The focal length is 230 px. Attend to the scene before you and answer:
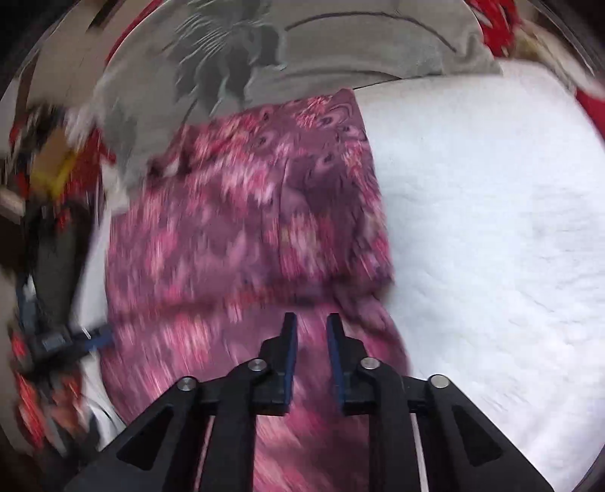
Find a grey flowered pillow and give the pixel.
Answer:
[264,56]

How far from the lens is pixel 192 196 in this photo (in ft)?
0.745

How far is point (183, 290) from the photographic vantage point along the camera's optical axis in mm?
196

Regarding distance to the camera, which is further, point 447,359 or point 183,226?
point 183,226

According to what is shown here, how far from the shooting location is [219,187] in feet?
0.690

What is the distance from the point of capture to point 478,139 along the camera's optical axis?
5.29 inches

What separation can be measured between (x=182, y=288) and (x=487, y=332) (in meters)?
0.249

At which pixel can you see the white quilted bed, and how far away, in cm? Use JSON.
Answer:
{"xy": [491, 226], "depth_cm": 12.1}

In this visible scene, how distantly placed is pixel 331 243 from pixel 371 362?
0.091 m

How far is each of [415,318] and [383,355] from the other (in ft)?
0.107

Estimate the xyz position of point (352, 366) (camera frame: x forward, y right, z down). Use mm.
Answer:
(79, 17, 40)

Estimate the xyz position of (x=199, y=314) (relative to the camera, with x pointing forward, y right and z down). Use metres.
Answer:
(0.189, -0.097, 0.050)

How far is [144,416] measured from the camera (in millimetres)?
47

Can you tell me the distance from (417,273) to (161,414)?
153mm

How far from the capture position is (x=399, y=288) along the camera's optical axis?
0.142 metres

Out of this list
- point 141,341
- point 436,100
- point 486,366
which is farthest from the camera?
point 141,341

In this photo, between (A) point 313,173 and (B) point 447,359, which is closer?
(B) point 447,359

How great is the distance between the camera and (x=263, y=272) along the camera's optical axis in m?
0.168

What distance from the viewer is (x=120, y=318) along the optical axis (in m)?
0.244
